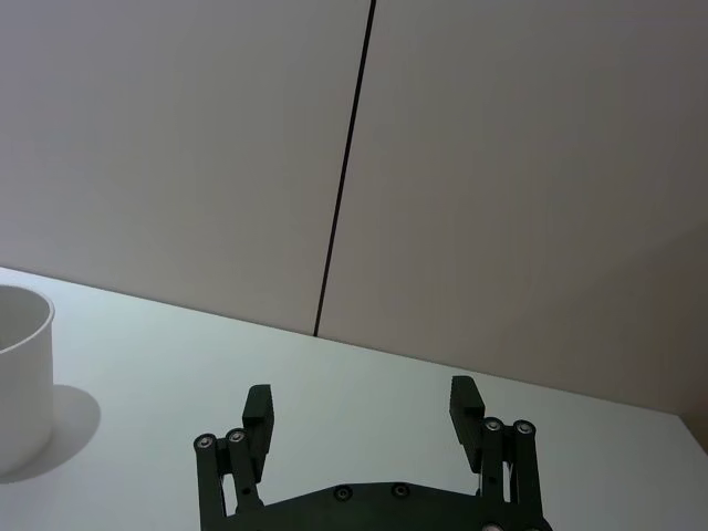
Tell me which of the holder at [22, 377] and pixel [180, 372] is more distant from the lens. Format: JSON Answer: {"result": "pixel [180, 372]"}
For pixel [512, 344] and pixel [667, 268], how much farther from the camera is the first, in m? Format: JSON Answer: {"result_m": 0.068}
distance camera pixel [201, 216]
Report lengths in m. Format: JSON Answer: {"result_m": 0.458}
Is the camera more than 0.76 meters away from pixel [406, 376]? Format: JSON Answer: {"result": false}
